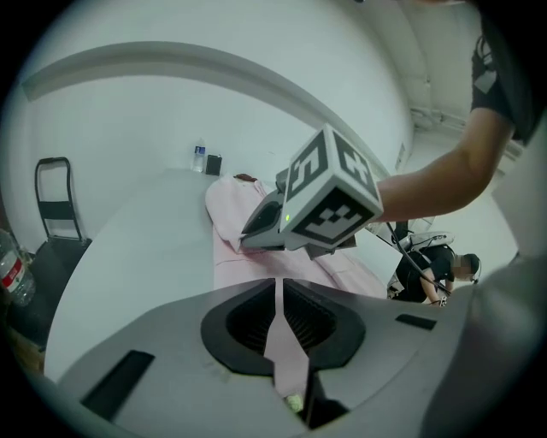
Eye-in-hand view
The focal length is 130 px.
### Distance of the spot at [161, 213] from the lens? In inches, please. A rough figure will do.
10 in

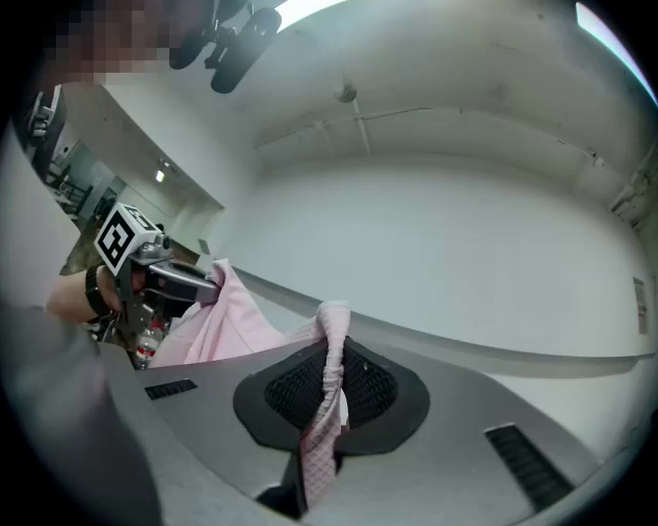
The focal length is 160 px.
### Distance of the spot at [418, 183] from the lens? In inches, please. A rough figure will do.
43 in

